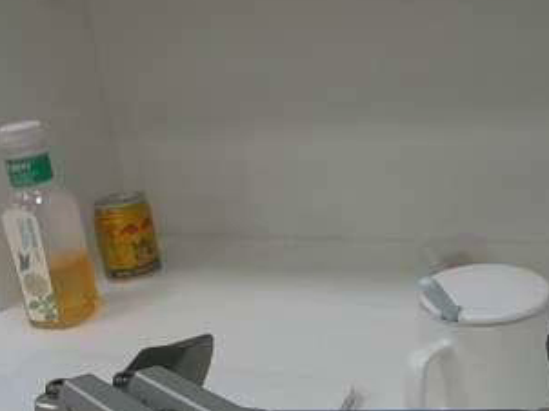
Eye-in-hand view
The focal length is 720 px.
| real length of the small can at pixel (126,230) | 9 centimeters |
| the small can at pixel (126,230) est. width | 6 centimeters |
| the juice bottle at pixel (40,220) longest visible dimension | 21 centimeters |
| direct distance the small can at pixel (126,230)–the juice bottle at pixel (40,220) | 13 centimeters |
